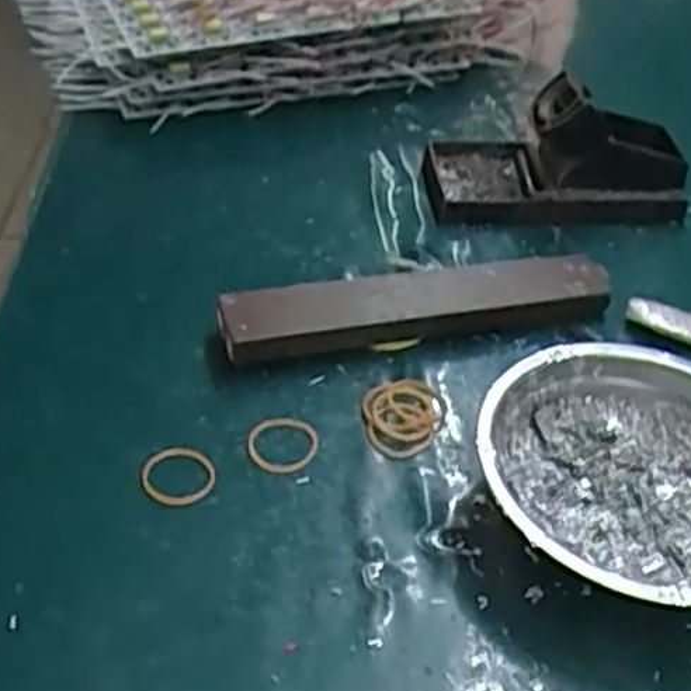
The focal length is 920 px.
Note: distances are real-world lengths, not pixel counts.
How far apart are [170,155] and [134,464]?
0.26m

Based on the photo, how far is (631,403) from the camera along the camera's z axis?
0.41 m

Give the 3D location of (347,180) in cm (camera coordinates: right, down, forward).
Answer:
(0.1, -10.2, 57.1)

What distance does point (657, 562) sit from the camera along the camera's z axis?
355mm

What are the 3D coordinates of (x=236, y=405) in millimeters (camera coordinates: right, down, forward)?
(-49, 27, 416)

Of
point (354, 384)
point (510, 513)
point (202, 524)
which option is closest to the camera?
point (510, 513)

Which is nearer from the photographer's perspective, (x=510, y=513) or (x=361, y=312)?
(x=510, y=513)

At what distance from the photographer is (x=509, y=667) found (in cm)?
33.0

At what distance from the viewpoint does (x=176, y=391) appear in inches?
16.39

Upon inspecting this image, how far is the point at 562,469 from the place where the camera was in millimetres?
389

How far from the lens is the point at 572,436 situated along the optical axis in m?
0.40

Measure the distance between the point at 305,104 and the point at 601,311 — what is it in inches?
10.27

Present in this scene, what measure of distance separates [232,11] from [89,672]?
1.401 ft

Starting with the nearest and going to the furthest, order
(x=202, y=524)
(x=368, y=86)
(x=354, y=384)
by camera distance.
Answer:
(x=202, y=524), (x=354, y=384), (x=368, y=86)

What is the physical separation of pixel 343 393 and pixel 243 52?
0.27 m

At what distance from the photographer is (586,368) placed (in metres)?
0.40

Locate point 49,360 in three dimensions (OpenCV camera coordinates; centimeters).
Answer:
(-13.6, 0.7, 42.3)

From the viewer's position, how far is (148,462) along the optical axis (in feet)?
1.26

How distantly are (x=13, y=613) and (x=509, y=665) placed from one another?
0.591 feet

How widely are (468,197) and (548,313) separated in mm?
105

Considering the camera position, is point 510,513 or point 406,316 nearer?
point 510,513

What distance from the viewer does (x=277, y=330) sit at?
16.79 inches

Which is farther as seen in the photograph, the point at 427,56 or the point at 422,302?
the point at 427,56
